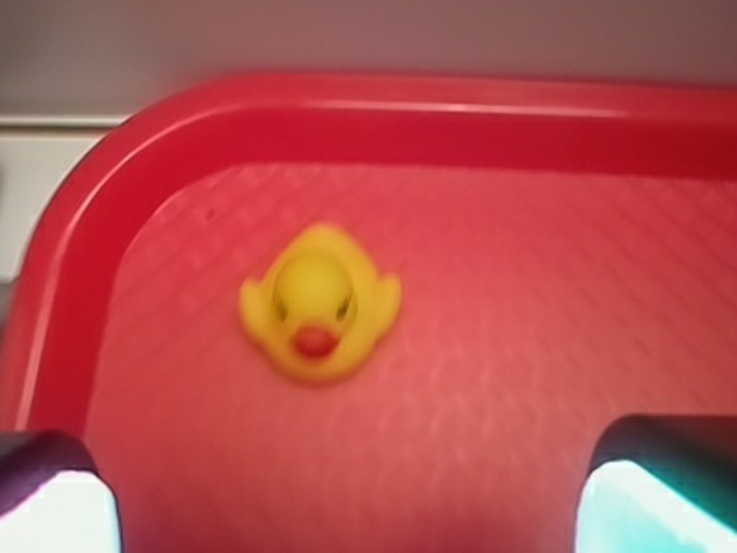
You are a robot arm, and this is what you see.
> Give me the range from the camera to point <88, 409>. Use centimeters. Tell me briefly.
From where the picture was taken, point <88, 409> is about 14.3 cm away.
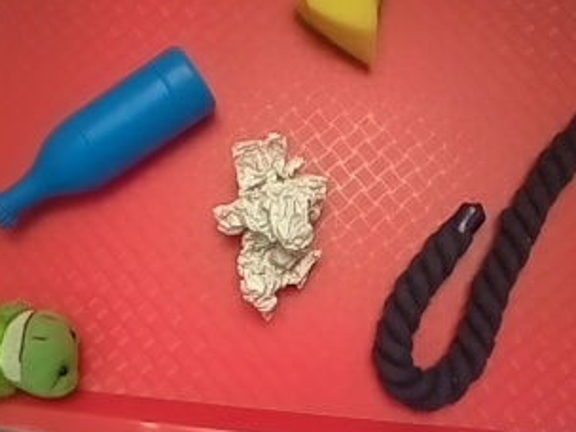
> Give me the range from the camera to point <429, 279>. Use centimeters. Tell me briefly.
From where the picture was taken, point <429, 279> is about 28.7 cm away.
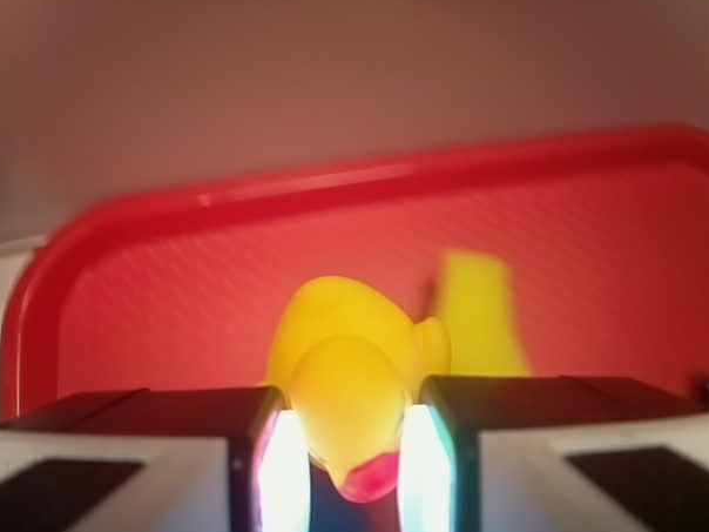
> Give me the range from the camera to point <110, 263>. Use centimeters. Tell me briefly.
From where the picture was taken, point <110, 263> is about 18.1 cm away.
